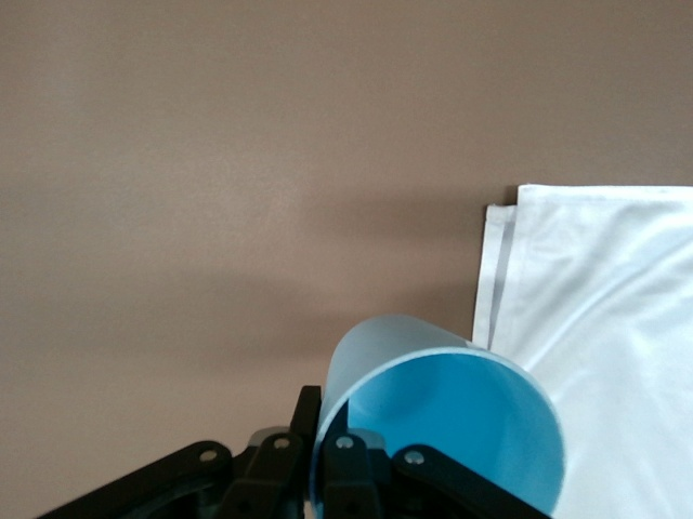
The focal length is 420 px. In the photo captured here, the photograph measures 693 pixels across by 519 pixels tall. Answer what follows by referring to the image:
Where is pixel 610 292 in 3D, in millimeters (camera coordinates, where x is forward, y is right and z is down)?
(285, 178, 19)

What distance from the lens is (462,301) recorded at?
0.29m

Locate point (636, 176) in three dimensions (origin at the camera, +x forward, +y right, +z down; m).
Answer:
(0.277, 0.191, -0.058)

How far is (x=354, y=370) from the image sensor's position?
0.14 m

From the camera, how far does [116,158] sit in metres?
0.28

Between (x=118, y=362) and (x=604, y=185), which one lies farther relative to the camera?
(x=118, y=362)

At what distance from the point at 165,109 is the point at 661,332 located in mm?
371

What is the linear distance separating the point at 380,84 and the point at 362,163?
52 mm

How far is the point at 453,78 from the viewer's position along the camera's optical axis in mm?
272

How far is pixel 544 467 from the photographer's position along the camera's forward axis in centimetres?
14.5

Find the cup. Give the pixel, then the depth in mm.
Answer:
[443,415], 199 mm

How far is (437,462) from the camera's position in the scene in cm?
10.8

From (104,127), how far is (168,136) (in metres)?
0.04

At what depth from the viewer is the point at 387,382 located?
0.21m

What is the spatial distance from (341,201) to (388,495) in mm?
203

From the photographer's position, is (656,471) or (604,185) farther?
(656,471)

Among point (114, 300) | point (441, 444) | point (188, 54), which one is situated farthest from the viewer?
point (114, 300)

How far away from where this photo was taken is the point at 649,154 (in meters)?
0.28
